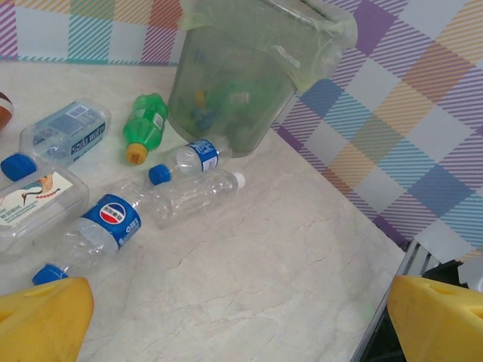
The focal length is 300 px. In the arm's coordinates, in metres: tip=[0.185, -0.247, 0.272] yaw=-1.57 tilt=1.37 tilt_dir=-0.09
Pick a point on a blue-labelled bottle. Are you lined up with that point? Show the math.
Blue-labelled bottle: at (59, 139)
Spot straight below the gripper: below the image
Error right in the image ≈ -0.159 m
Error up in the image ≈ 0.271 m
Image right, in the arm's axes = (cos(yaw), sin(yaw)) = (cos(-1.57), sin(-1.57)) = (0.001, -1.000)
Image up, in the arm's axes = (-sin(yaw), cos(yaw)) = (1.000, 0.001)
Move = error right * image right + error up * image up = -0.159 * (0.001, -1.000) + 0.271 * (1.000, 0.001) = (0.271, 0.159) m
Goal = tip + move = (0.185, -0.247) + (0.271, 0.159) = (0.456, -0.088) m
Distance to move = sqrt(0.271^2 + 0.159^2) = 0.314 m
Lined up (within 0.02 m)? 0.314 >= 0.02, so no
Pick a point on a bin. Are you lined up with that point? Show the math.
Bin: at (252, 53)
Spot straight below the gripper: below the image
Error right in the image ≈ 0.036 m
Error up in the image ≈ 0.409 m
Image right, in the arm's axes = (cos(yaw), sin(yaw)) = (cos(-1.57), sin(-1.57)) = (0.001, -1.000)
Image up, in the arm's axes = (-sin(yaw), cos(yaw)) = (1.000, 0.001)
Move = error right * image right + error up * image up = 0.036 * (0.001, -1.000) + 0.409 * (1.000, 0.001) = (0.409, -0.036) m
Goal = tip + move = (0.185, -0.247) + (0.409, -0.036) = (0.594, -0.283) m
Distance to move = sqrt(0.409^2 + (-0.036)^2) = 0.411 m
Lined up (within 0.02 m)? 0.411 >= 0.02, so no
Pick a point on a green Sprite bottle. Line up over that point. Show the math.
Green Sprite bottle: at (143, 130)
Spot straight below the gripper: below the image
Error right in the image ≈ -0.072 m
Error up in the image ≈ 0.353 m
Image right, in the arm's axes = (cos(yaw), sin(yaw)) = (cos(-1.57), sin(-1.57)) = (0.001, -1.000)
Image up, in the arm's axes = (-sin(yaw), cos(yaw)) = (1.000, 0.001)
Move = error right * image right + error up * image up = -0.072 * (0.001, -1.000) + 0.353 * (1.000, 0.001) = (0.353, 0.072) m
Goal = tip + move = (0.185, -0.247) + (0.353, 0.072) = (0.538, -0.175) m
Distance to move = sqrt(0.353^2 + 0.072^2) = 0.360 m
Lined up to begin with (within 0.02 m)? 0.360 >= 0.02, so no
